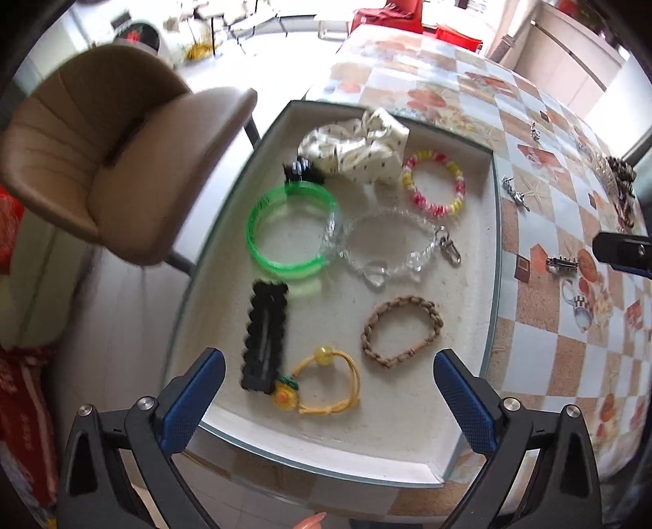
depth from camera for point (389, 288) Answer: Maybe 18.6 centimetres.
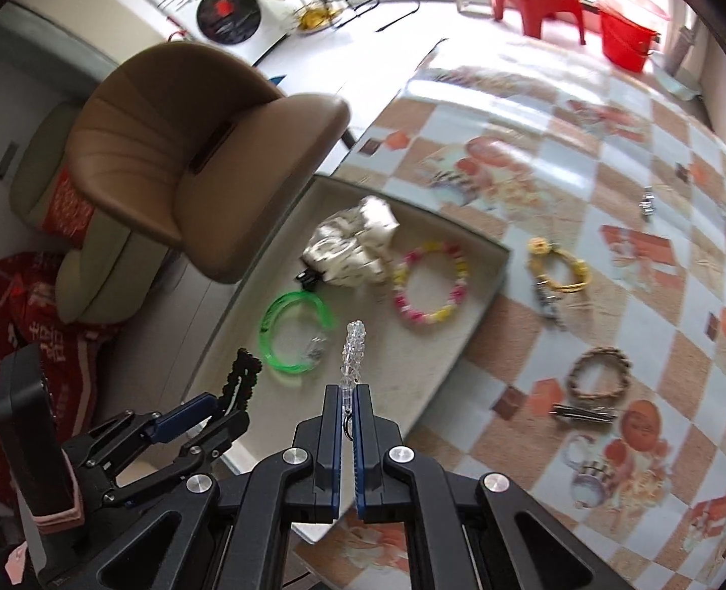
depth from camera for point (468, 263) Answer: Maybe 25.6 centimetres.
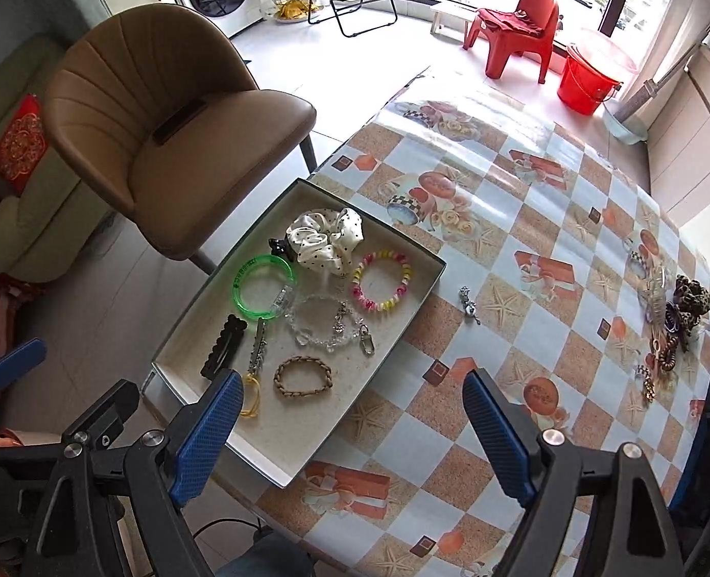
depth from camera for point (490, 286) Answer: Maybe 35.6 centimetres.
